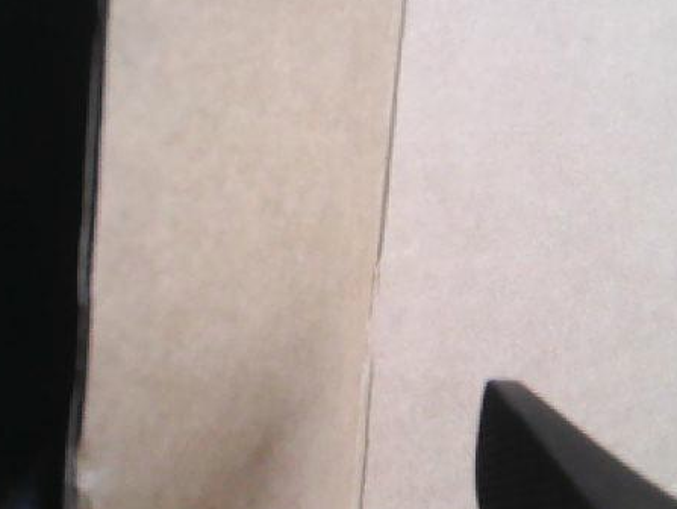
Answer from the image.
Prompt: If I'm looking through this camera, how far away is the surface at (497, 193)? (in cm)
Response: 19.9 centimetres or so.

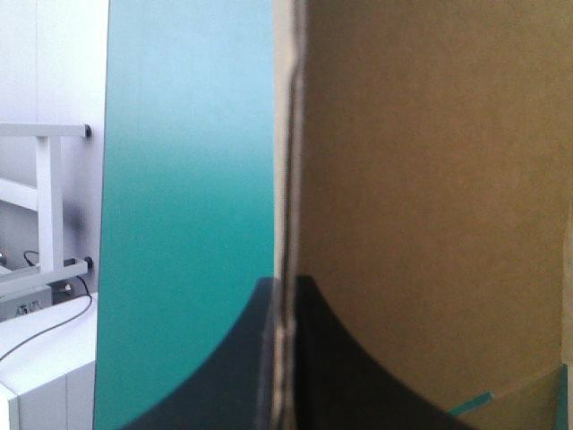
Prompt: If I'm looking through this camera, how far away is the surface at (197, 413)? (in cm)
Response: 6.2 centimetres or so.

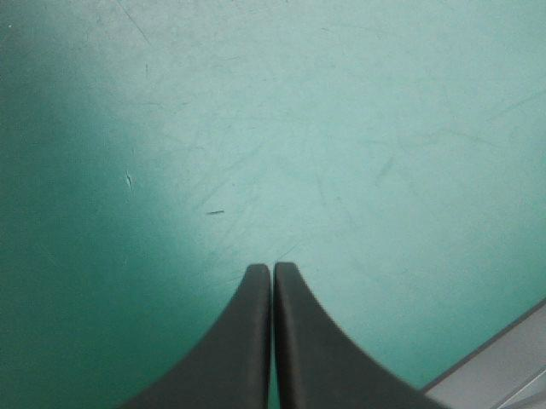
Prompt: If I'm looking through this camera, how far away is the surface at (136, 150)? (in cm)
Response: 23.6 centimetres or so.

